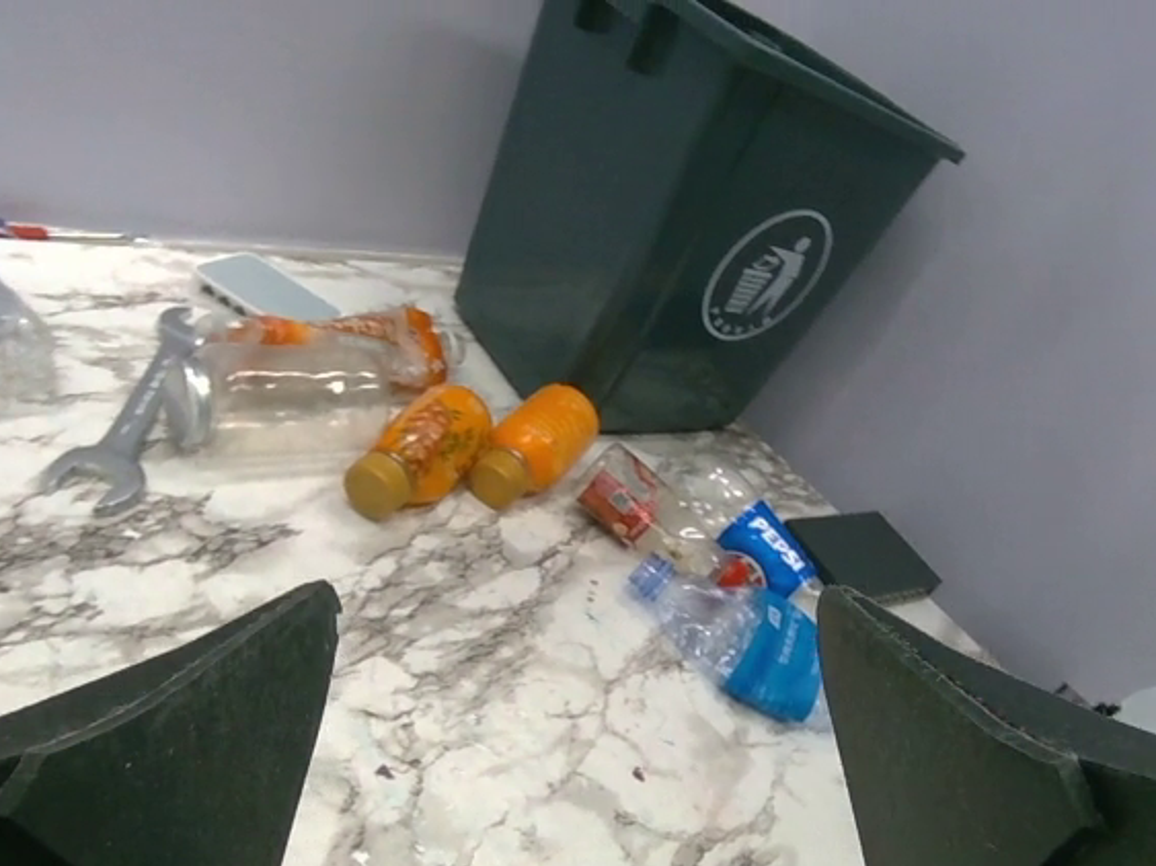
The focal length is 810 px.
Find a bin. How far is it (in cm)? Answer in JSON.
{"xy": [699, 175], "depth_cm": 56.0}
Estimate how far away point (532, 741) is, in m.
0.465
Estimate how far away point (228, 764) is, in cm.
10.7
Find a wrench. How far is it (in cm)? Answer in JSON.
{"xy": [109, 460], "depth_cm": 46.7}
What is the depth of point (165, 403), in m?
0.495
